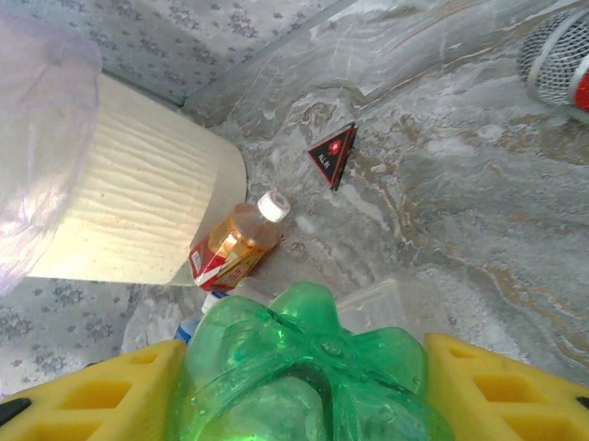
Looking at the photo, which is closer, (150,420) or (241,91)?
(150,420)

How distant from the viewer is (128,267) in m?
0.41

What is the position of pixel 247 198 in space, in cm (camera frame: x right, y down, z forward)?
(-5.9, -2.8, 46.5)

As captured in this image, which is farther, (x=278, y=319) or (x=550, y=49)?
(x=550, y=49)

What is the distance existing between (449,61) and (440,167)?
9.2 cm

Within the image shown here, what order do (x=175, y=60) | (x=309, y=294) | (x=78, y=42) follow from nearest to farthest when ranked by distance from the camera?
(x=309, y=294), (x=78, y=42), (x=175, y=60)

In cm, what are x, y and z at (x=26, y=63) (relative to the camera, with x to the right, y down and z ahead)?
(-22.9, -13.4, 31.1)

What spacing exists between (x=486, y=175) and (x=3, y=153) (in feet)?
1.18

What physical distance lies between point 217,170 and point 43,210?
189 millimetres

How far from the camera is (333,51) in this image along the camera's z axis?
409mm

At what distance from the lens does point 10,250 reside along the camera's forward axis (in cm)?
30.8

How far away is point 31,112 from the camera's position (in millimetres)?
300

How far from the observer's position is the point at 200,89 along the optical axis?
70.0 cm

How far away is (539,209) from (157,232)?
34.6 cm

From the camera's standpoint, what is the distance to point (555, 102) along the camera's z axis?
0.21 meters

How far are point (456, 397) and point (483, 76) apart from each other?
10.57 inches

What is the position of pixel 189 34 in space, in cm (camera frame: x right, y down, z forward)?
(-16.2, -28.8, 56.2)

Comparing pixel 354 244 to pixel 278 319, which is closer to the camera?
pixel 278 319

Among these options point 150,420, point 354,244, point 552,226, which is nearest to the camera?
point 150,420

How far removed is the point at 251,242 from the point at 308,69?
0.736 ft

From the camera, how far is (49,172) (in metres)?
0.30

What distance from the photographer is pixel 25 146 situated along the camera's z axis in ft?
0.96

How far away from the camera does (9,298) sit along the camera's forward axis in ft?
1.95
